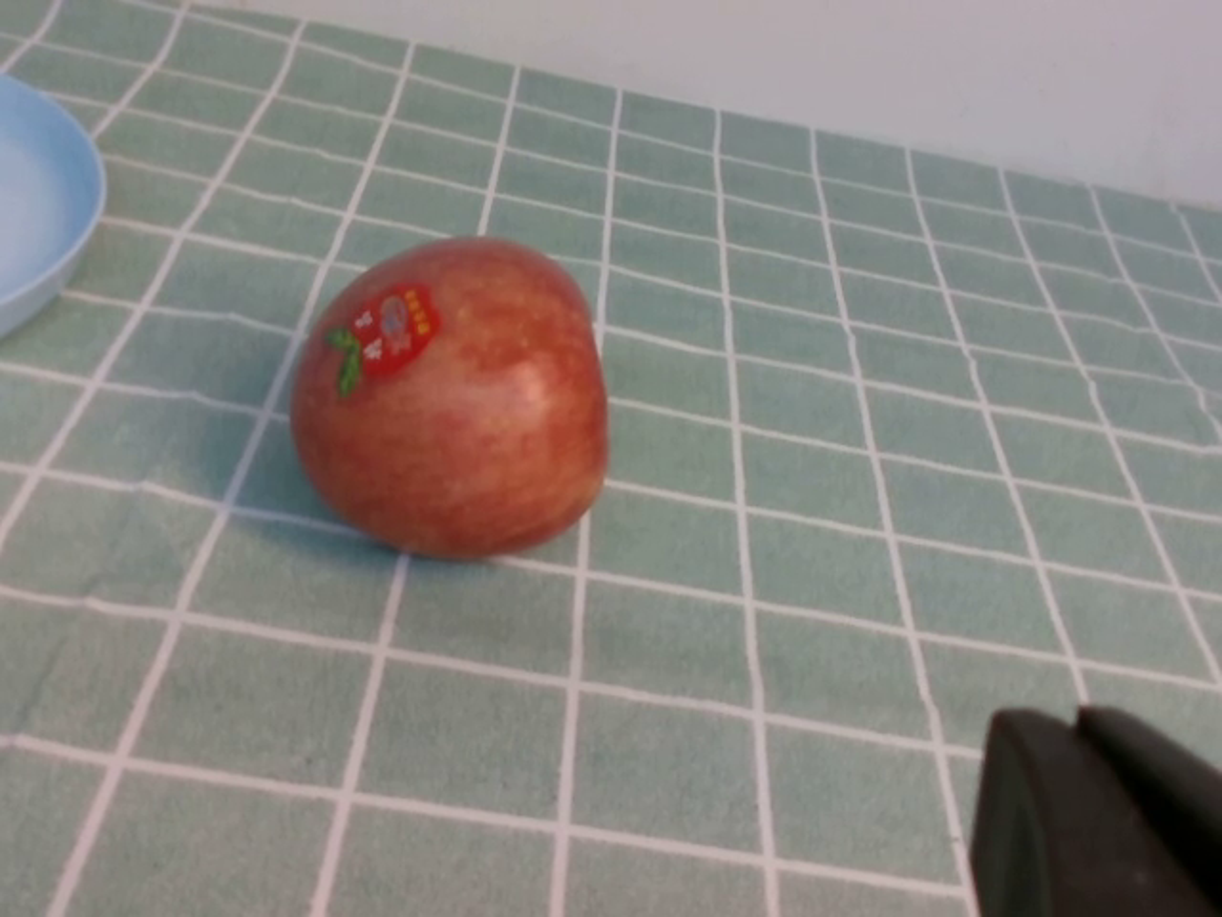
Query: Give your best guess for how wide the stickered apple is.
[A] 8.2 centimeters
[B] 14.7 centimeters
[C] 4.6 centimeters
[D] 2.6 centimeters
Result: A
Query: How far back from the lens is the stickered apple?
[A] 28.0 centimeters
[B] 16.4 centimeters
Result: A
